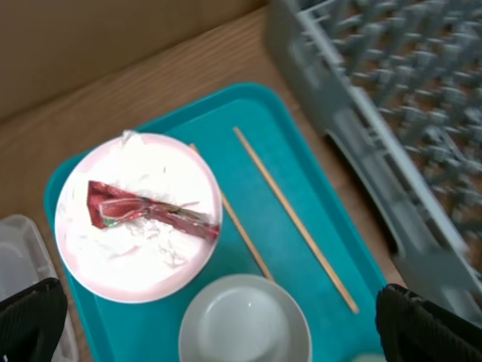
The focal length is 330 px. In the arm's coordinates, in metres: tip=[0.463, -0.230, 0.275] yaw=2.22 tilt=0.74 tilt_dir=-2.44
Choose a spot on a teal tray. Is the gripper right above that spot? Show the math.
Teal tray: at (132, 330)
Spot straight below the gripper: (233, 283)
Gap right in the picture: about -0.109 m
Gap up in the picture: about -0.050 m
Picture right, in the arm's axes = (cos(yaw), sin(yaw)) = (cos(2.22), sin(2.22)) = (-0.605, 0.797)
Picture up, in the arm's axes = (-sin(yaw), cos(yaw)) = (-0.797, -0.605)
Move = gap right * picture right + gap up * picture up = -0.109 * (-0.605, 0.797) + (-0.050) * (-0.797, -0.605) = (0.106, -0.057) m
Goal = tip + move = (0.463, -0.230) + (0.106, -0.057) = (0.569, -0.287) m
Length of the move = sqrt(0.106^2 + (-0.057)^2) = 0.120 m
Lined up (within 0.02 m)? 0.120 >= 0.02, so no
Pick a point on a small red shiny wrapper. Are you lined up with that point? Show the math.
Small red shiny wrapper: at (115, 206)
Spot straight below the gripper: (233, 283)
Gap right in the picture: about -0.115 m
Gap up in the picture: about 0.071 m
Picture right, in the arm's axes = (cos(yaw), sin(yaw)) = (cos(2.22), sin(2.22)) = (-0.605, 0.797)
Picture up, in the arm's axes = (-sin(yaw), cos(yaw)) = (-0.797, -0.605)
Move = gap right * picture right + gap up * picture up = -0.115 * (-0.605, 0.797) + 0.071 * (-0.797, -0.605) = (0.013, -0.135) m
Goal = tip + move = (0.463, -0.230) + (0.013, -0.135) = (0.476, -0.365) m
Length of the move = sqrt(0.013^2 + (-0.135)^2) = 0.136 m
Lined up (within 0.02 m)? 0.136 >= 0.02, so no
